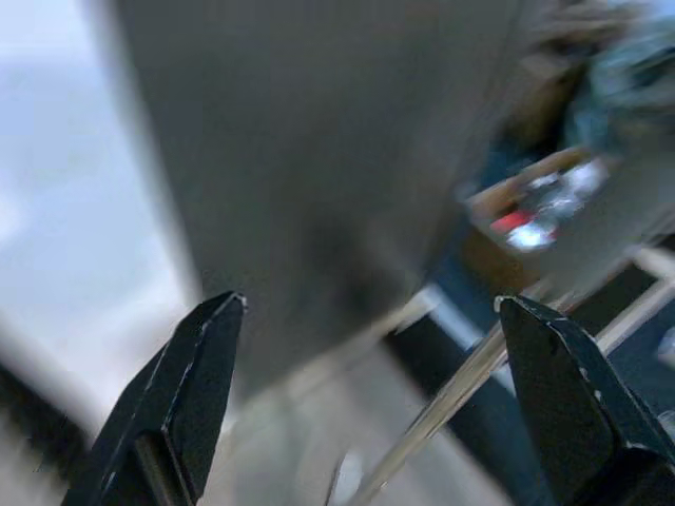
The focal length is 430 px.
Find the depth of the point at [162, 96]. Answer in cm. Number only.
27
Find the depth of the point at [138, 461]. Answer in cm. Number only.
7
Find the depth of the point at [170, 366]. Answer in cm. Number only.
8
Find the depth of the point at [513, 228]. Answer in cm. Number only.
101
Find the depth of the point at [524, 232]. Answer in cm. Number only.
100
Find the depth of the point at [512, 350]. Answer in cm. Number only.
11
